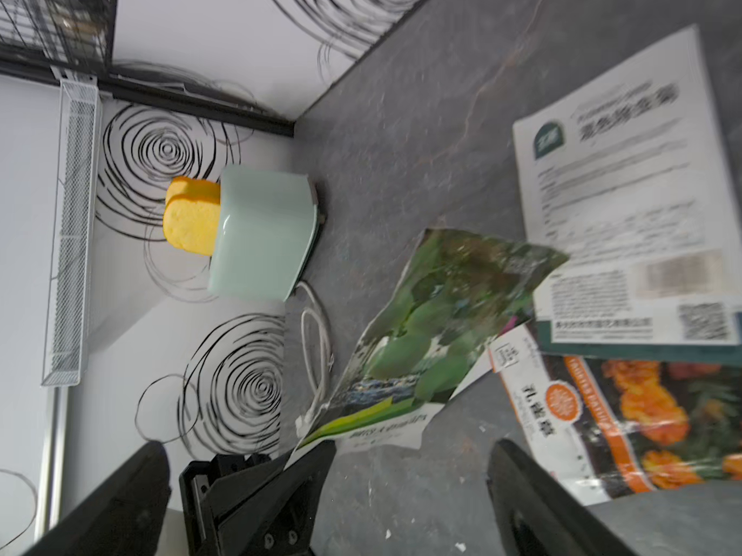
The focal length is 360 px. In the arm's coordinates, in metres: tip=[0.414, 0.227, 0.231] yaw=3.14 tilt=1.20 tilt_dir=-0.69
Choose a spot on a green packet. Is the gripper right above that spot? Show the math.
Green packet: at (469, 279)
Spot straight below the gripper: (703, 391)
Error right in the image ≈ -0.040 m
Error up in the image ≈ 0.052 m
Image right, in the arm's axes = (cos(yaw), sin(yaw)) = (cos(3.14), sin(3.14)) = (-1.000, 0.002)
Image up, in the arm's axes = (-sin(yaw), cos(yaw)) = (-0.002, -1.000)
Move = error right × image right + error up × image up = -0.040 × (-1.000, 0.002) + 0.052 × (-0.002, -1.000) = (0.040, -0.052) m
New position = tip + move = (0.414, 0.227) + (0.040, -0.052) = (0.454, 0.175) m
Length of the move = √(0.040² + (-0.052)²) = 0.066 m
Lined up (within 0.02 m)? 0.066 ≥ 0.02, so no
